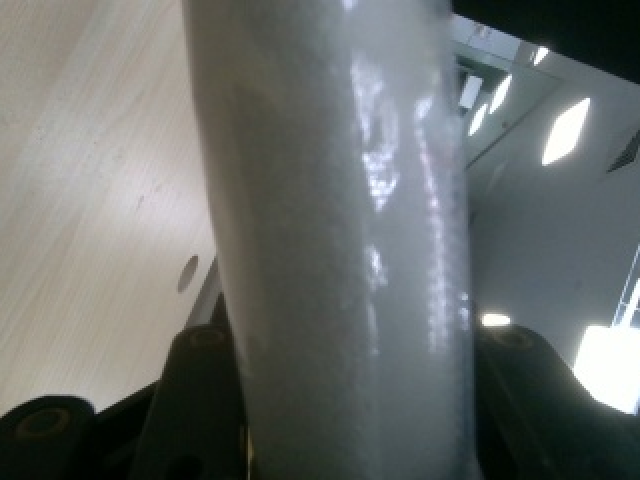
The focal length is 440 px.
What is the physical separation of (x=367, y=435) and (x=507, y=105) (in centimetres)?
413.2

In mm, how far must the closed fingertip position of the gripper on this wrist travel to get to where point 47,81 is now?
171

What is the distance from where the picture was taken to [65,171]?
0.229 metres

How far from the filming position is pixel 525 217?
3.281m

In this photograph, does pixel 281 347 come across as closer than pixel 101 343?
Yes

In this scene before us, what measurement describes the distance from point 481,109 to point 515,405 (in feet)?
13.358

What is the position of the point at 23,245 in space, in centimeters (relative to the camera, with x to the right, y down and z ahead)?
(-15.6, 0.3, 21.8)

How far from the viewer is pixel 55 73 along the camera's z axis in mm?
196

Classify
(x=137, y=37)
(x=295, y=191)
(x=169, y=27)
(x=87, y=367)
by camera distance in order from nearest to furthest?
(x=295, y=191)
(x=137, y=37)
(x=169, y=27)
(x=87, y=367)

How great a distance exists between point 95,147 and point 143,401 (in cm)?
21.9

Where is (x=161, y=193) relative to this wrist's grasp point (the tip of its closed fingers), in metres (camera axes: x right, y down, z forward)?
(-0.137, -0.046, 0.249)

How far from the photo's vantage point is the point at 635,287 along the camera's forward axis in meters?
2.402

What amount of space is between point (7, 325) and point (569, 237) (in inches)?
125.10

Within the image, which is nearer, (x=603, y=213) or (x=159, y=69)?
(x=159, y=69)

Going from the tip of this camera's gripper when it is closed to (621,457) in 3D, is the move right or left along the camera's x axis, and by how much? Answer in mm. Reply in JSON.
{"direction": "right", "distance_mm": 37}

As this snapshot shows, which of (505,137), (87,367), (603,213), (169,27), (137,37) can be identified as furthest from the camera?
(505,137)

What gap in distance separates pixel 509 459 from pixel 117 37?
0.848ft

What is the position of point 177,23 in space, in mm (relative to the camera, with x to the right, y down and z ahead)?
(-96, -145, 284)

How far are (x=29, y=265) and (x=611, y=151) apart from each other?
11.001ft

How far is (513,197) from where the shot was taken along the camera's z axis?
3.462 m

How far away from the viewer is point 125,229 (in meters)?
0.321

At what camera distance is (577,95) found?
330.3cm

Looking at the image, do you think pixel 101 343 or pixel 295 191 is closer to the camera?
pixel 295 191

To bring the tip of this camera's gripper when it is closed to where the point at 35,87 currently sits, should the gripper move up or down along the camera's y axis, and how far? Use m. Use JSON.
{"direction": "up", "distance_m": 0.076}

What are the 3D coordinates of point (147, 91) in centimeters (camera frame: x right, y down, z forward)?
(-11.4, -9.8, 27.9)

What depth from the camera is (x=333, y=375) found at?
60 mm

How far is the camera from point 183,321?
586 mm
